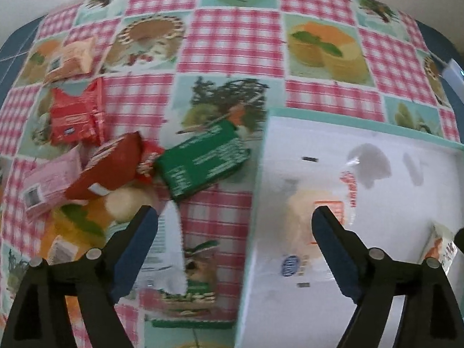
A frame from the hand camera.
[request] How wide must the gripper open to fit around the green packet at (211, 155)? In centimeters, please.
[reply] 4.2 cm
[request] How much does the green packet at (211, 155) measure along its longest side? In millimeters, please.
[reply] 70 mm
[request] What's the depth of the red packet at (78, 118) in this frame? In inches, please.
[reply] 7.3 in
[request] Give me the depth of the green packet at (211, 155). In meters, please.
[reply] 0.175 m
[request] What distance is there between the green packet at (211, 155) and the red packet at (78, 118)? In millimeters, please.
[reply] 145 mm
